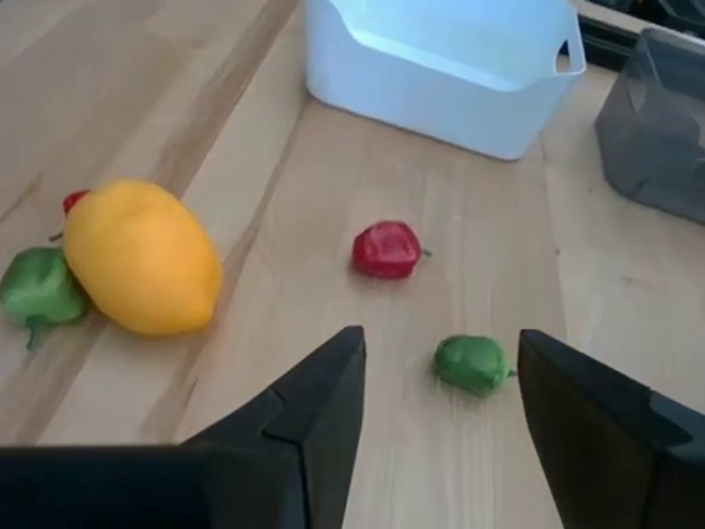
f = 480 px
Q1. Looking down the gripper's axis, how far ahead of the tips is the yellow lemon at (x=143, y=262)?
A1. ~3.1 inches

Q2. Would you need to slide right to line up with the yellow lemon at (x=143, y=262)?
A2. no

